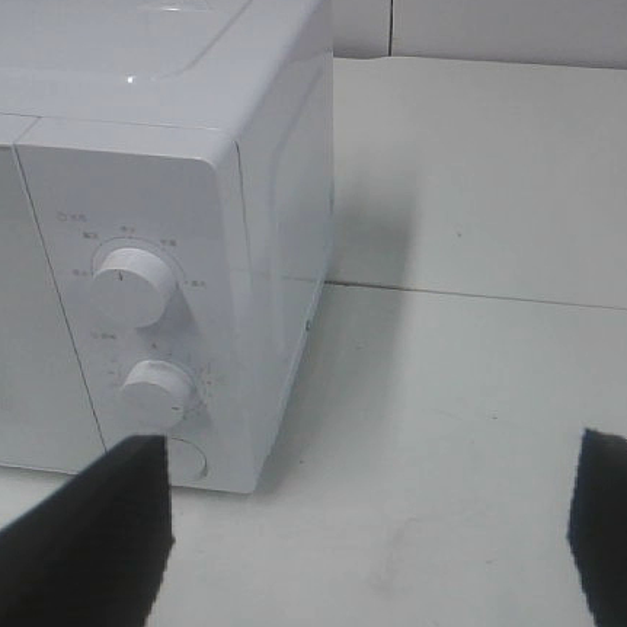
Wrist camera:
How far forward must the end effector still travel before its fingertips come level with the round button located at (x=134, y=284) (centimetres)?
22.2
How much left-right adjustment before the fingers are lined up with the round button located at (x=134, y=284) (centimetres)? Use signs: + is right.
-10.6
